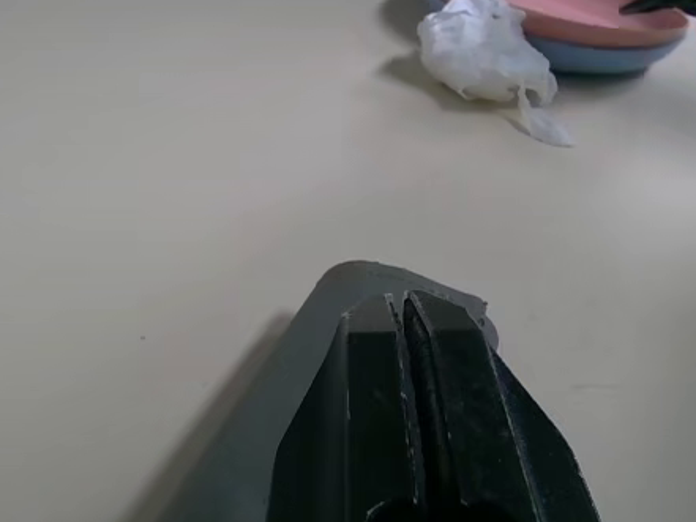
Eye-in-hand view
Question: At what distance from the camera does the spot at (373, 442) appear, in inches? Tell me briefly.
Answer: Roughly 2.5 in from the viewpoint.

Question: Using depth, how far is the spot at (373, 442) from the spot at (232, 347), in inches? Tell me briefly.
Answer: Looks like 5.6 in.

Question: Let me check the distance from the spot at (646, 316) to the spot at (157, 481). Give it in inches. Answer in a sentence.
Answer: It comes to 7.1 in.

Question: Guess how far the spot at (147, 360) is from the lens. Give it in inches. Answer in a sentence.
Answer: The spot at (147, 360) sits about 7.6 in away.

Question: More than 8 in between the camera and the spot at (436, 78)?
Answer: Yes

Question: what depth is the spot at (646, 316) at
Give it in inches. Answer in a sentence.
Answer: The spot at (646, 316) sits about 9.2 in away.

Question: The spot at (157, 481) and the spot at (338, 100): which of them is farther from the lens? Answer in a sentence.
Answer: The farther one is the spot at (338, 100).

